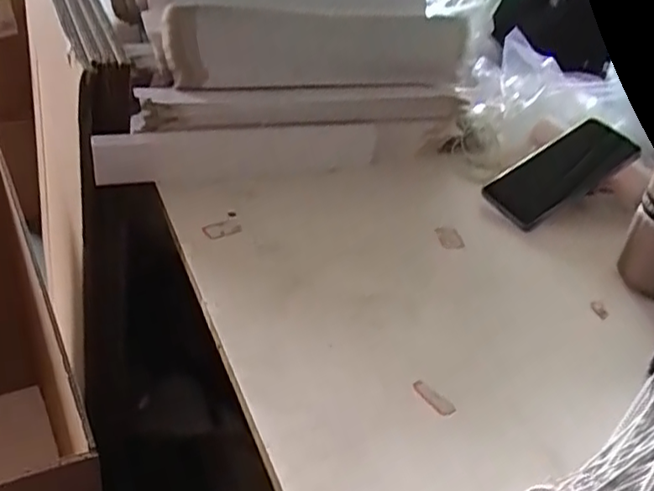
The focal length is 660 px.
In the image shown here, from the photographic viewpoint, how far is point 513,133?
0.796 m

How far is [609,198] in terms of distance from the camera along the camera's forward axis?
2.229ft

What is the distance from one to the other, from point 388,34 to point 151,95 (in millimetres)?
368

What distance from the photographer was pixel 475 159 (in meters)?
0.784

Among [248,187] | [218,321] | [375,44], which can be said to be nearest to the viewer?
[218,321]

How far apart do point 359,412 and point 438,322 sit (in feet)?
0.404

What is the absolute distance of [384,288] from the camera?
573mm

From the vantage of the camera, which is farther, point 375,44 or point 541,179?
point 375,44

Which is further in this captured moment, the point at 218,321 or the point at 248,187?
the point at 248,187

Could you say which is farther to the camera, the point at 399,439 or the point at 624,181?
the point at 624,181

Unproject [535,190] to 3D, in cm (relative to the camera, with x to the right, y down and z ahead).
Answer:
(21.8, -5.8, 69.3)

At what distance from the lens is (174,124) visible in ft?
2.147

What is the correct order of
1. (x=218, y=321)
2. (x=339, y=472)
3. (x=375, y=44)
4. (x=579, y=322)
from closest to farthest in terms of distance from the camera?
1. (x=339, y=472)
2. (x=218, y=321)
3. (x=579, y=322)
4. (x=375, y=44)

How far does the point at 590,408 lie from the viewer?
1.701 ft

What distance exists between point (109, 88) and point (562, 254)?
47.9 centimetres

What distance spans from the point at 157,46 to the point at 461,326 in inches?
17.32

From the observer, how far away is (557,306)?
594mm

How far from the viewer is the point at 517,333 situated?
571 millimetres

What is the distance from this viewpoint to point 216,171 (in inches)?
25.68

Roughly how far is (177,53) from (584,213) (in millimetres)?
455

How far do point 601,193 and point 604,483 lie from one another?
0.367 meters

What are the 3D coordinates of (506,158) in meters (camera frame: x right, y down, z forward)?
(0.214, -0.104, 0.791)

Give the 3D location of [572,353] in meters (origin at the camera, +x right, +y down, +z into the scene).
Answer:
(0.208, 0.091, 0.561)
